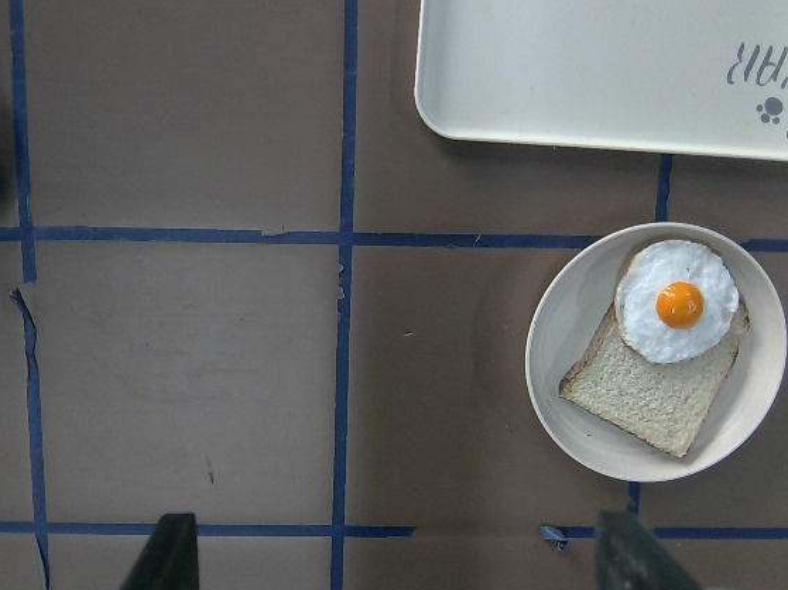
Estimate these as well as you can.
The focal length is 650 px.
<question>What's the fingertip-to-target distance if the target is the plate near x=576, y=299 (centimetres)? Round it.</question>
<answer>The straight-line distance between the gripper tips and the plate near x=576, y=299 is 38 cm.</answer>
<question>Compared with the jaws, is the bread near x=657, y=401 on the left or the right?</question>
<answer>To line up with the bread near x=657, y=401, the gripper must shift right.</answer>
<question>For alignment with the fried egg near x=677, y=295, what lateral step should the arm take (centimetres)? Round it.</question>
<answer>The lateral shift required before the jaws line up with the fried egg near x=677, y=295 is 23 cm to the right.</answer>
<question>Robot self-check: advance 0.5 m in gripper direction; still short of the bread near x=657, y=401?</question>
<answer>no</answer>
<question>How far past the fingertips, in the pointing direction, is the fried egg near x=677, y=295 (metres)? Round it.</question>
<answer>Depth-wise, along the approach, the fried egg near x=677, y=295 lies in front of the fingers by 0.32 m.</answer>
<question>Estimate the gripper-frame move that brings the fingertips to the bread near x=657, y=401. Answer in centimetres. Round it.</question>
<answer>The fingertips will meet the bread near x=657, y=401 after a gripper-frame move of 23 cm to the right, 6 cm down and 34 cm forward.</answer>
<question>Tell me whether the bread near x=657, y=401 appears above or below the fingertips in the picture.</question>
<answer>The bread near x=657, y=401 appears above the fingertips in the picture.</answer>
